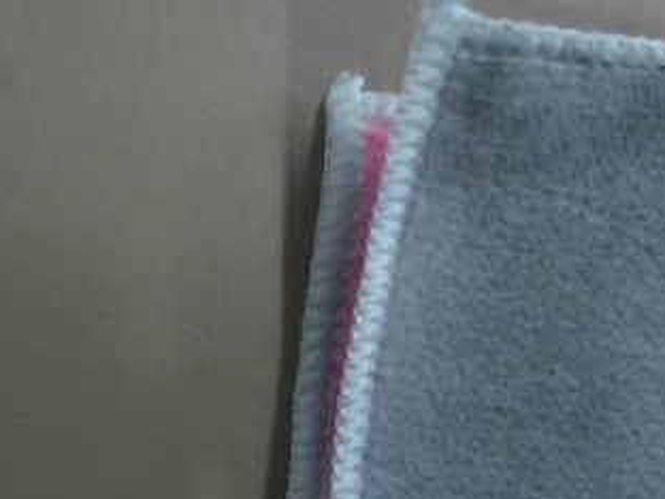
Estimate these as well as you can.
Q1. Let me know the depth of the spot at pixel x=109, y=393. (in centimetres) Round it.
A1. about 16 cm

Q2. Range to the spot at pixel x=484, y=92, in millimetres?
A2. about 166 mm

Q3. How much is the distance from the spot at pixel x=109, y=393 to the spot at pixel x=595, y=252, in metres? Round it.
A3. about 0.08 m

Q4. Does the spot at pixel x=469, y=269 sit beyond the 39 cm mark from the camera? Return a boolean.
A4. false

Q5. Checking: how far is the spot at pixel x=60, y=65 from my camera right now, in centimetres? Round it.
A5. about 15 cm

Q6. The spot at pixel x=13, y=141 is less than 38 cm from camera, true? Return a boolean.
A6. true

